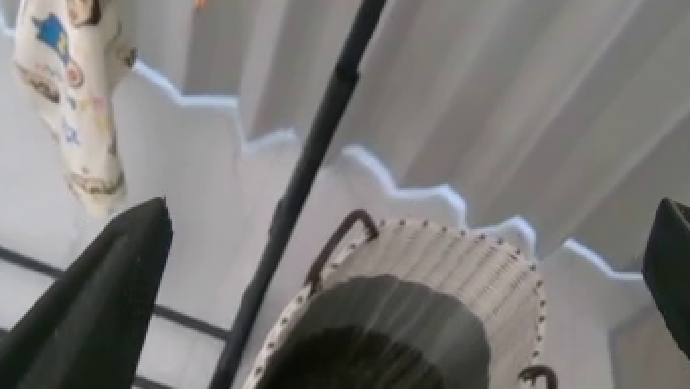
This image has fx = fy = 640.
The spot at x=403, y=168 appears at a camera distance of 1.5 m.
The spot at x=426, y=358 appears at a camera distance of 1.1 m.
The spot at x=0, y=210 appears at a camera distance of 1.2 m.
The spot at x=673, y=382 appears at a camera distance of 1.3 m.
